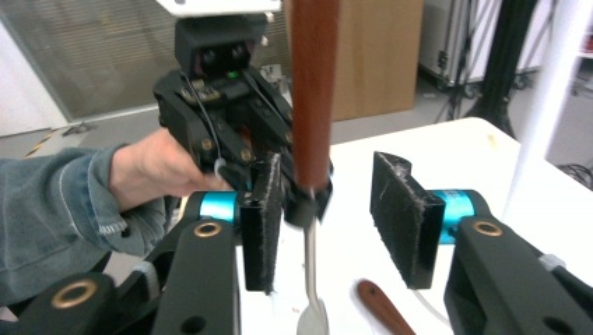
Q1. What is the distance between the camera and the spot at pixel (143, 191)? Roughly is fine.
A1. Somewhere near 10 in.

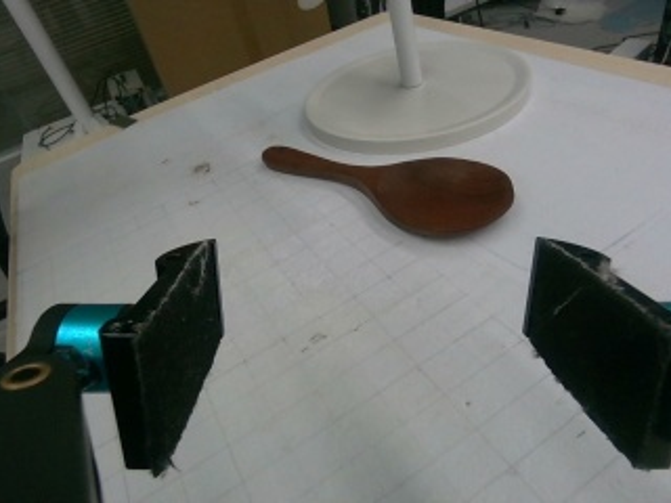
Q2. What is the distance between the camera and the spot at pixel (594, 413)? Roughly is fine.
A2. Somewhere near 3 in.

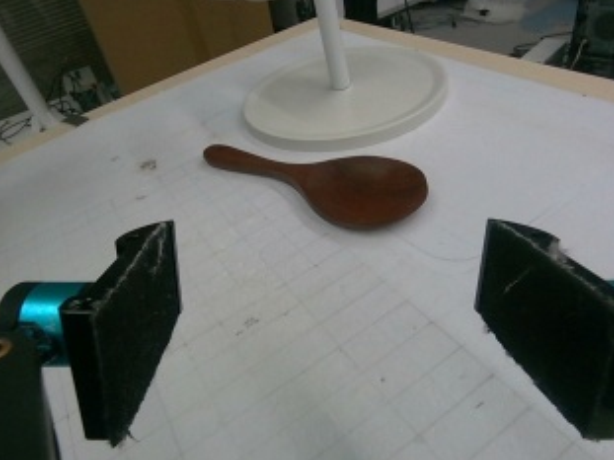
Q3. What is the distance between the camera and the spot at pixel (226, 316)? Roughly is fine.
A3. Somewhere near 10 in.

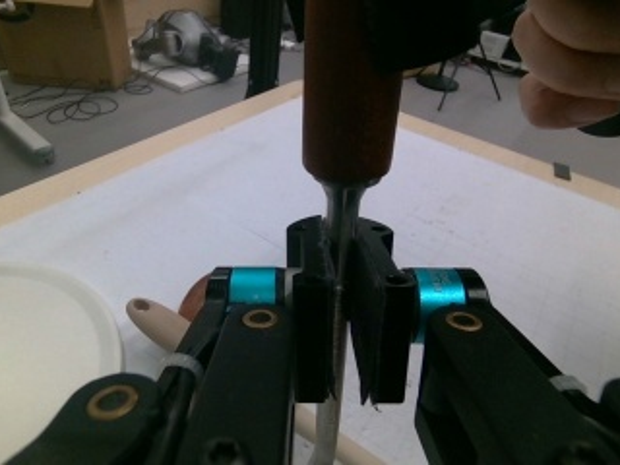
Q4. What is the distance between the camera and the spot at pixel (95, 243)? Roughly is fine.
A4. Somewhere near 14 in.

